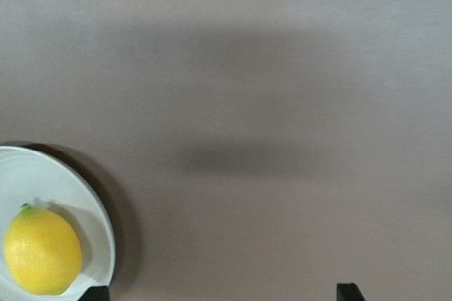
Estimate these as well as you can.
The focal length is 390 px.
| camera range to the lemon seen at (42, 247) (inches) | 13.5 |
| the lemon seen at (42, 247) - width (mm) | 73 |
